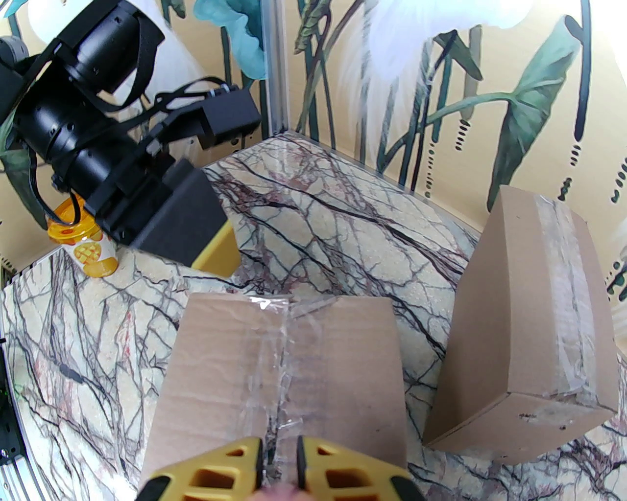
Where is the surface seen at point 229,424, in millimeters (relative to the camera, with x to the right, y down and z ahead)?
(-26, 85, 145)

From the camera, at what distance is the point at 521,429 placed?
0.542 ft

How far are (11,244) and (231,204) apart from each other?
0.47 m

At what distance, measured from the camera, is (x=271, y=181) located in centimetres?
57.8

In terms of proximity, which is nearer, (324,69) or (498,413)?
(498,413)

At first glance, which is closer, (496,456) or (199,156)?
(496,456)

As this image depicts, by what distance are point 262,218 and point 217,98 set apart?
0.30 m

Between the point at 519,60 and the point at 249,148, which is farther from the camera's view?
the point at 249,148

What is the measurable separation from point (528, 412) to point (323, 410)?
14.5 cm

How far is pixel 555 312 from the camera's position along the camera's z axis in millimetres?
168

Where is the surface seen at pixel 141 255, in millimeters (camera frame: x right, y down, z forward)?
(-213, 2, 469)

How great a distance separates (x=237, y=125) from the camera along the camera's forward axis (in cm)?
22.3

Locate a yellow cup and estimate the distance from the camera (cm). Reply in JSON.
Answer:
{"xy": [88, 245], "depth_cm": 38.8}

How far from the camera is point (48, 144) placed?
0.524 feet

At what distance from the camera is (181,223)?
17.5 centimetres

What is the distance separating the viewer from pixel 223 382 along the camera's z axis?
16.3 cm

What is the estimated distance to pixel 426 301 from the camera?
15.21 inches

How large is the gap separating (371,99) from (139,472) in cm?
65.8
